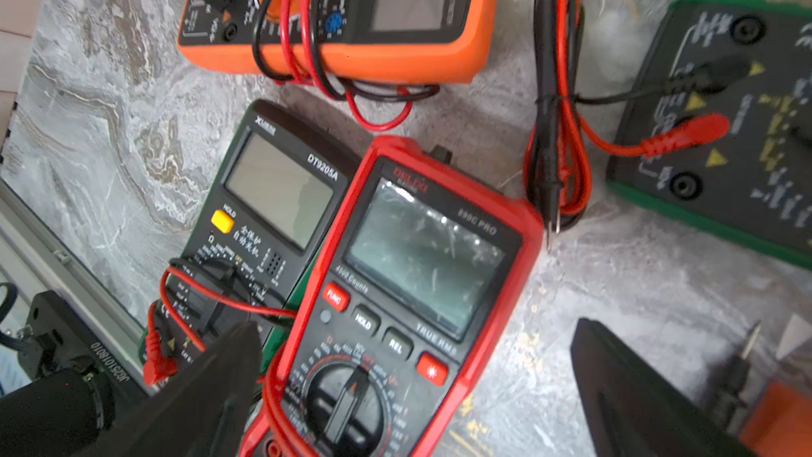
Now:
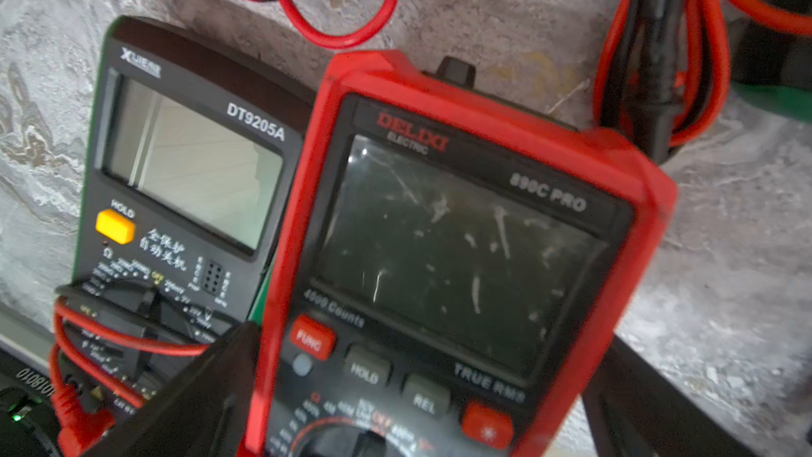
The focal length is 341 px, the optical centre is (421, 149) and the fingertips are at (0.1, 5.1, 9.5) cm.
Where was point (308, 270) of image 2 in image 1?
[341, 254]
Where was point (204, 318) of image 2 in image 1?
[261, 293]
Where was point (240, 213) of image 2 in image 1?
[298, 224]
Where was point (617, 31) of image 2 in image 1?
[531, 141]
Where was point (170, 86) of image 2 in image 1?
[278, 141]
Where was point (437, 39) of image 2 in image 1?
[435, 133]
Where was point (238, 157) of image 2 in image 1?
[305, 188]
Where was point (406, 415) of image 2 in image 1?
[384, 357]
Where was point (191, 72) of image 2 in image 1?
[292, 134]
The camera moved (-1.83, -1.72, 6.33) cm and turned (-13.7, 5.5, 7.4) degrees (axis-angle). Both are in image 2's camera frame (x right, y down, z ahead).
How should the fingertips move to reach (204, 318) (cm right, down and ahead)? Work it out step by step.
Same point in image 1: (261, 293)
Lens distortion: small
With the camera's turn undone = (261, 293) rotated by (13.7, -5.5, -7.4) degrees = (248, 229)
Parallax in y = 229 - 318 = -89 px
Pixels from centre = 229 - 149 = 80 px
Depth = (focal length * move down - pixels from centre * move ahead) / parallax = (341 * (-1.72) - 80 * 6.33) / (-89) = (-586.52 - 506.4) / (-89) = -1092.92 / (-89) = 12.3 cm
Right of the camera ~ -7.8 cm
Down from the camera ~ 5.7 cm
Offset = (right, down, depth) - fingertips = (-7.8, 5.7, 12.3) - (0.1, 5.1, 9.5) = (-7.9, 0.6, 2.8) cm
Between the fingers? no
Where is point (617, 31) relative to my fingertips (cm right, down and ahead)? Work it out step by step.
Same point in image 1: (531, 141)
Lens distortion: small
With the camera's turn undone = (531, 141) rotated by (13.7, -5.5, -7.4) degrees = (492, 46)
Parallax in x = 492 - 617 = -125 px
Pixels from centre = 492 - 421 = 71 px
Depth = (focal length * move right - pixels from centre * move ahead) / parallax = (341 * (-1.83) - 71 * 6.33) / (-125) = (-624.03 - 449.43) / (-125) = -1073.46 / (-125) = 8.6 cm
Right of the camera ~ 5.0 cm
Down from the camera ~ -2.8 cm
Offset = (right, down, depth) - fingertips = (5.0, -2.8, 8.6) - (0.1, 5.1, 9.5) = (4.9, -7.9, -0.9) cm
Between the fingers? no
